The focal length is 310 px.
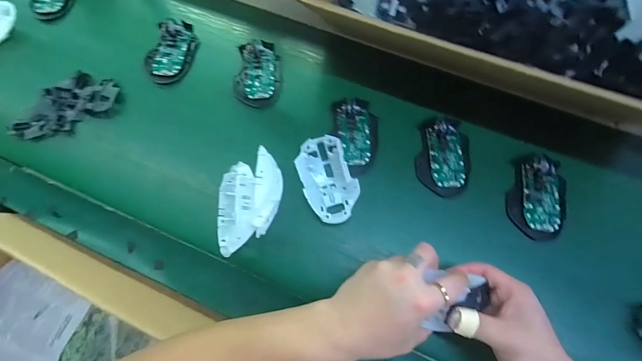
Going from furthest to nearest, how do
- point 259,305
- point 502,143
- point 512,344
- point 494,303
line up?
point 502,143, point 259,305, point 494,303, point 512,344

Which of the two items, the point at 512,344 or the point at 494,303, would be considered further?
the point at 494,303

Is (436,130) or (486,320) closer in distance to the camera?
(486,320)

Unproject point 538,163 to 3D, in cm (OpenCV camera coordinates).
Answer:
(29.4, -2.3, 41.4)

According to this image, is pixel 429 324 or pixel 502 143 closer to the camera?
pixel 429 324

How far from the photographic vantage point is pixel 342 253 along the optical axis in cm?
40.3

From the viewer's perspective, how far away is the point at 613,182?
0.430m

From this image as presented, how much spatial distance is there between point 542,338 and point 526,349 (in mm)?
22

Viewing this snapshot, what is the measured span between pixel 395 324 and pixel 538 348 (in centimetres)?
13.7

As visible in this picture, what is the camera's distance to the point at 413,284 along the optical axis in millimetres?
280

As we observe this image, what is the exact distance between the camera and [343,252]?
1.323ft

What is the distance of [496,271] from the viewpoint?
32.6cm

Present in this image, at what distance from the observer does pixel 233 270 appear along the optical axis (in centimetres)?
39.3

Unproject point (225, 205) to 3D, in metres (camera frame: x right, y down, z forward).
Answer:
(-0.128, 0.034, 0.420)

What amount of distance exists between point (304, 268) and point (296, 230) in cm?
4.9

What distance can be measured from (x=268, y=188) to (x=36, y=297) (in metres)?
0.394

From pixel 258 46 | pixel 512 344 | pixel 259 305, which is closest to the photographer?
pixel 512 344

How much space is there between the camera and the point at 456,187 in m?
0.416

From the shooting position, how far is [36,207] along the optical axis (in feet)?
1.416

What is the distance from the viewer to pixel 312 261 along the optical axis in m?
0.404

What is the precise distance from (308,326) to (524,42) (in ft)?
1.566

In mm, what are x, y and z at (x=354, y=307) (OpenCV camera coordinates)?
(31, 116, 285)

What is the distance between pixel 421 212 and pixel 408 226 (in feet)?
0.088
